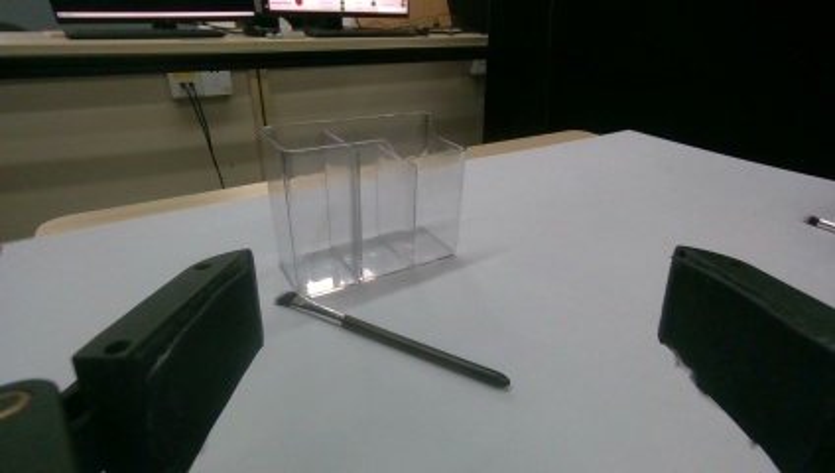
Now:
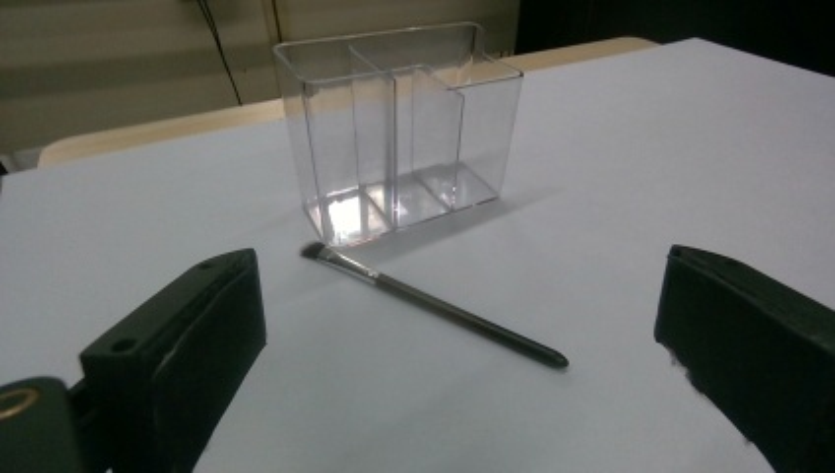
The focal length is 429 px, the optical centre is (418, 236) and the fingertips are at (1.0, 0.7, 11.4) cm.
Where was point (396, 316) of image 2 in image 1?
[359, 350]
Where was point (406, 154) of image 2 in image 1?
[372, 220]
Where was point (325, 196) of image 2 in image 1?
[300, 254]
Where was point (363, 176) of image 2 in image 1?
[334, 236]
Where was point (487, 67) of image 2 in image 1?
[437, 145]
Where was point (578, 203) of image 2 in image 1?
[524, 259]
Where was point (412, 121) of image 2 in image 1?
[377, 195]
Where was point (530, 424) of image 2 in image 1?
[476, 434]
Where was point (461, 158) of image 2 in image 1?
[419, 221]
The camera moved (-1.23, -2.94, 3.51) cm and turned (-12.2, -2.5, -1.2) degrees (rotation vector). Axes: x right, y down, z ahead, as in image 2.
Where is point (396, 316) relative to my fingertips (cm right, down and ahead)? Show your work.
Match in image 1: (359, 350)
Lens distortion: small
Corrected for the turn = (359, 350) rotated by (12.2, 2.5, 1.2) degrees = (378, 255)
Parallax in y = 255 - 316 = -61 px
Pixels from centre = 255 - 236 = 19 px
Depth = (focal length * move down - pixels from centre * move ahead) / parallax = (429 * (-2.94) - 19 * 3.51) / (-61) = (-1261.26 - 66.69) / (-61) = -1327.95 / (-61) = 21.8 cm
Right of the camera = (x - centre x) * depth / focal length = (396 - 418) * 21.8 / 429 = -1.1 cm
Down from the camera = (y - centre y) * depth / focal length = (316 - 236) * 21.8 / 429 = 4.1 cm
From the fingertips = (right, down, depth) - fingertips = (-1.1, 4.1, 21.8) - (1.0, 0.7, 11.4) = (-2.1, 3.4, 10.4) cm
Would the fingertips close on that exact spot? no
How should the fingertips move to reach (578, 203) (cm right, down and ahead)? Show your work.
Match in image 1: (524, 259)
Lens distortion: small
Corrected for the turn = (524, 259) rotated by (12.2, 2.5, 1.2) degrees = (546, 169)
Parallax in y = 169 - 203 = -34 px
Pixels from centre = 169 - 236 = -67 px
Depth = (focal length * move down - pixels from centre * move ahead) / parallax = (429 * (-2.94) - (-67) * 3.51) / (-34) = (-1261.26 - (-235.17)) / (-34) = -1026.09 / (-34) = 30.2 cm
Right of the camera = (x - centre x) * depth / focal length = (578 - 418) * 30.2 / 429 = 11.3 cm
Down from the camera = (y - centre y) * depth / focal length = (203 - 236) * 30.2 / 429 = -2.3 cm
From the fingertips = (right, down, depth) - fingertips = (11.3, -2.3, 30.2) - (1.0, 0.7, 11.4) = (10.3, -3.0, 18.8) cm
Would the fingertips close on that exact spot? no
